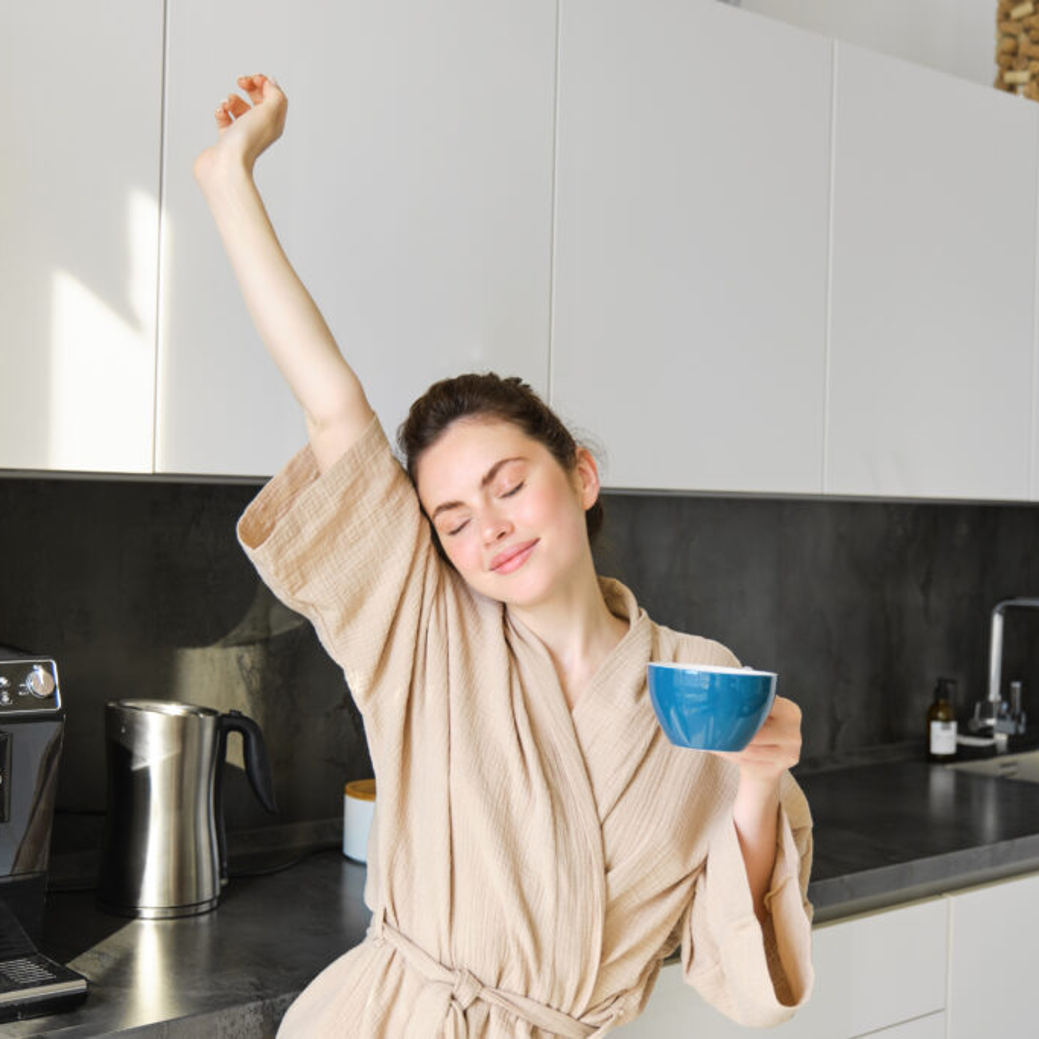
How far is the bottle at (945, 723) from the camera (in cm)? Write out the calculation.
Edge pixels: (943, 677), (943, 760)
Actual size ~ 16.9 cm
Size in the image = 760 - 677 = 83 px
Focal length ~ 1600 px
Depth = focal length * actual size / size in the image = 1600 * 16.9 / 83 = 325.8 cm
